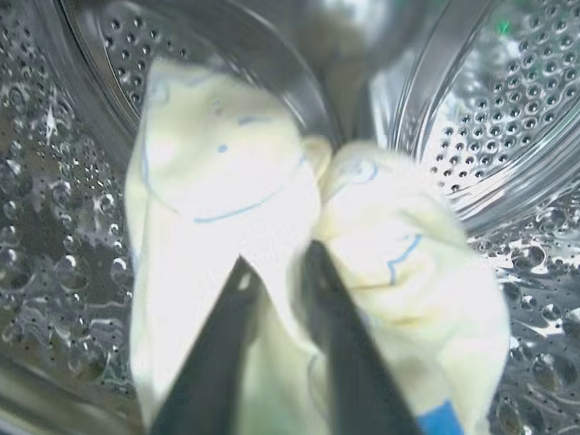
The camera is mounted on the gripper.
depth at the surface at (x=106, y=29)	27.0 cm
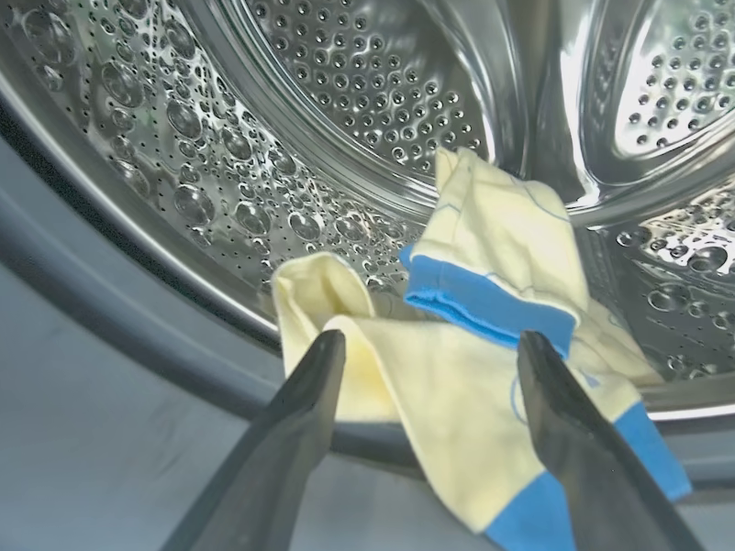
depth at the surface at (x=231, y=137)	32.1 cm
